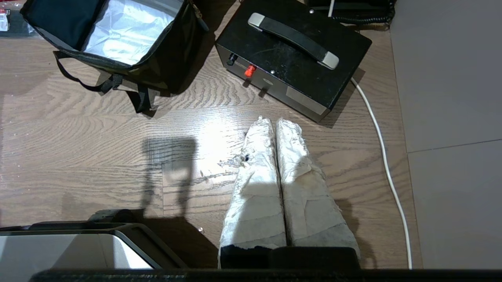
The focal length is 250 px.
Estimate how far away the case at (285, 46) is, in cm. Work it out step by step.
True size ~ 27.0 cm
Opposite edges: (234, 17), (347, 83)
Apparent size = sqrt((347 - 234)**2 + (83 - 17)**2) = 131 px
Depth = focal length * true size / apparent size = 250 * 27.0 / 131 = 51.5 cm
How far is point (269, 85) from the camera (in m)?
0.563
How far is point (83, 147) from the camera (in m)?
0.653
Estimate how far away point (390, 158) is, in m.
0.618
